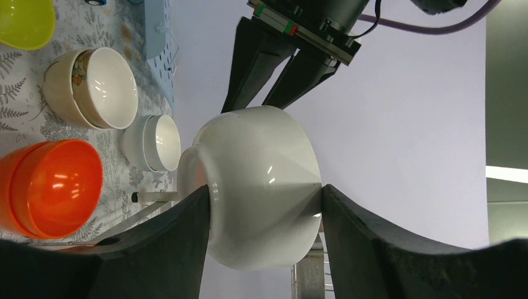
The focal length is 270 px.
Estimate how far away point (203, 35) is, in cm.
80.9
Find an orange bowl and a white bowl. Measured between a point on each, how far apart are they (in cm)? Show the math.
Orange bowl: pixel (57, 179), depth ≈ 31.8 cm
White bowl: pixel (249, 156), depth ≈ 13.7 cm
Gap across the image ≈ 24.3 cm
Depth gap = 31.8 - 13.7 = 18.1 cm
Total distance = sqrt(gap across the image^2 + depth gap^2) = sqrt(24.3^2 + 18.1^2) = 30.3 cm
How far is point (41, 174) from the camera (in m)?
0.300
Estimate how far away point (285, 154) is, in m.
0.140
